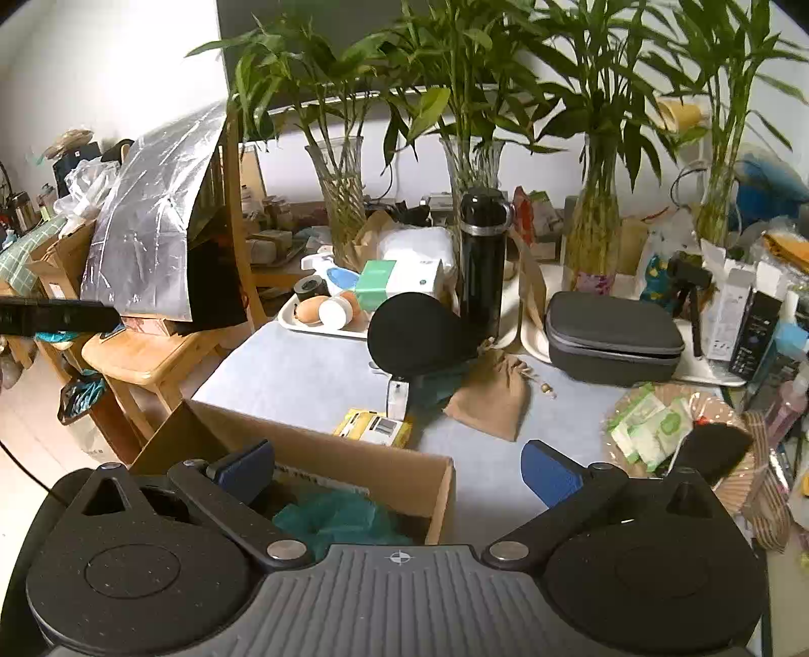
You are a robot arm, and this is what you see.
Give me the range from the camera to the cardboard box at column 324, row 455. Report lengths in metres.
0.286 metres
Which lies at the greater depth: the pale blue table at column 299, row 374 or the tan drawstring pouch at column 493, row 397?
the pale blue table
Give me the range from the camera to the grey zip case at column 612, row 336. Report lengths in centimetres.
45.2 centimetres
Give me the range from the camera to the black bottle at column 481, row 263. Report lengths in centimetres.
50.5 centimetres
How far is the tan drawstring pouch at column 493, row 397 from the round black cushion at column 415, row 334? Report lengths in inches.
5.2 inches
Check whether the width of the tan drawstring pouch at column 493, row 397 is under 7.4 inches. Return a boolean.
true
